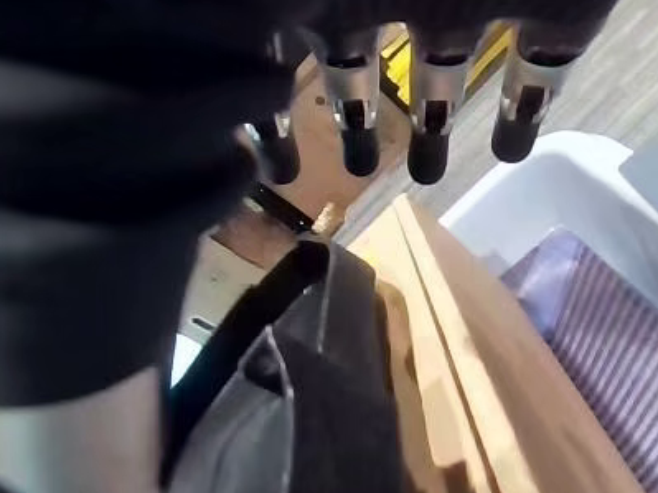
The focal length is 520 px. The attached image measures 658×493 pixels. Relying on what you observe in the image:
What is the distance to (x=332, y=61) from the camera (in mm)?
125

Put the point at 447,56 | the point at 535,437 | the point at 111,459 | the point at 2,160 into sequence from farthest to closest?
the point at 535,437 > the point at 447,56 > the point at 111,459 > the point at 2,160

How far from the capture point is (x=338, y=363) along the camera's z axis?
0.130 m

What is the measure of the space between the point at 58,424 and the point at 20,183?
0.037 m

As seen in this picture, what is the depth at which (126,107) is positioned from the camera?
62mm

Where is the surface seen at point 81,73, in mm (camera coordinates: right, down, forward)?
(-27, -19, 59)

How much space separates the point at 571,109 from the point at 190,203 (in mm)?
1019

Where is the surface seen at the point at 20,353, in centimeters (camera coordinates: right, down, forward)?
(-4.0, 1.4, 7.2)

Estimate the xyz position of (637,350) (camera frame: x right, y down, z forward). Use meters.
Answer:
(0.142, 0.048, 0.232)

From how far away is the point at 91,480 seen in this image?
8.8 centimetres

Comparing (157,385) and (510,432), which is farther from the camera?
(510,432)

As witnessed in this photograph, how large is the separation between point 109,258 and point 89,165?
0.039ft

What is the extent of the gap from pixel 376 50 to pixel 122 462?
10.3 centimetres

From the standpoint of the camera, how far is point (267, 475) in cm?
12.0

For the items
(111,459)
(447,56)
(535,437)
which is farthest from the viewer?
(535,437)

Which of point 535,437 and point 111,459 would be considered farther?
point 535,437

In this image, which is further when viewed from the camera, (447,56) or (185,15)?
(447,56)

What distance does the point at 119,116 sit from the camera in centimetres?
6.2

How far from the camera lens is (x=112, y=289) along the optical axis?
7.2 centimetres

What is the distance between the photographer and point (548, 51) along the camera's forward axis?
0.351 ft

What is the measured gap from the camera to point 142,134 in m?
0.064

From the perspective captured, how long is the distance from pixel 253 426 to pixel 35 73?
9.9 cm

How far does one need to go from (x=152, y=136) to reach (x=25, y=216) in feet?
0.056
